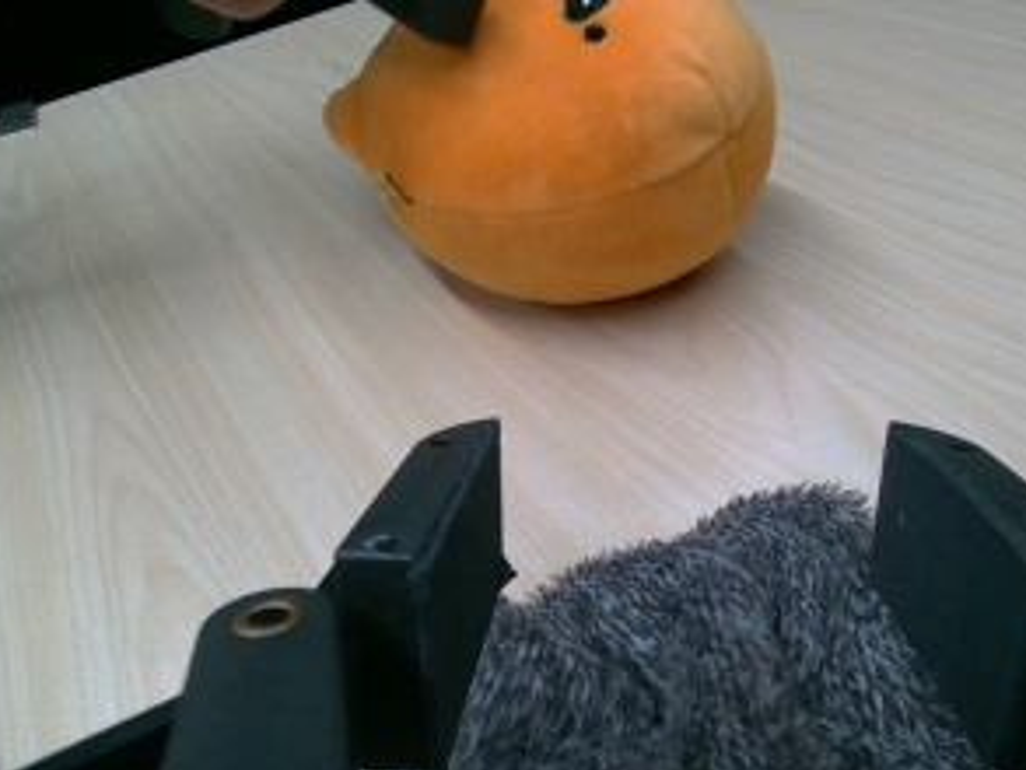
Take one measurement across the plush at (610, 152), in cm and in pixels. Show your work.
True size ≈ 14.3 cm
Edge pixels: (348, 152), (772, 152)
Size in the image = 772 - 348 = 424 px
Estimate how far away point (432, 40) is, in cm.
22.3
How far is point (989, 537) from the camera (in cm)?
7.9
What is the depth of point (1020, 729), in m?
0.075
